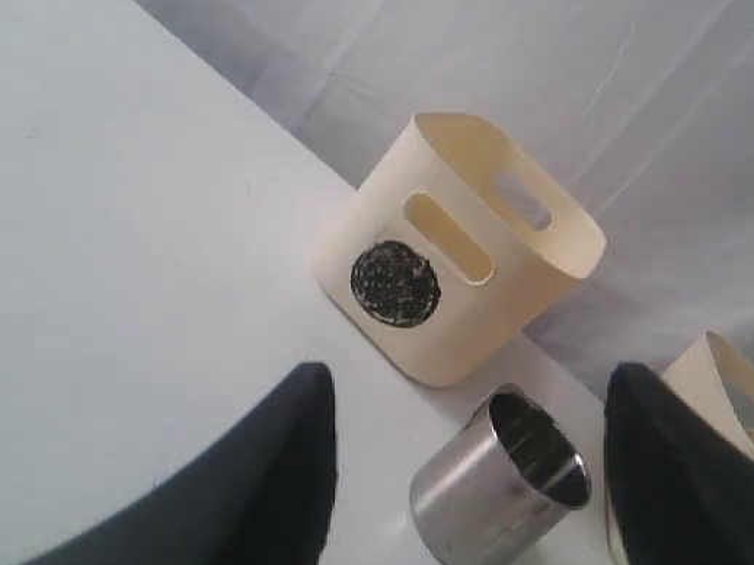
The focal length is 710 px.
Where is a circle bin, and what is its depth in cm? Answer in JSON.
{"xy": [431, 261], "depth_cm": 49.8}
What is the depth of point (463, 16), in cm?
74.1
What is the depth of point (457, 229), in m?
0.498
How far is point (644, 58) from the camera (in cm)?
73.0
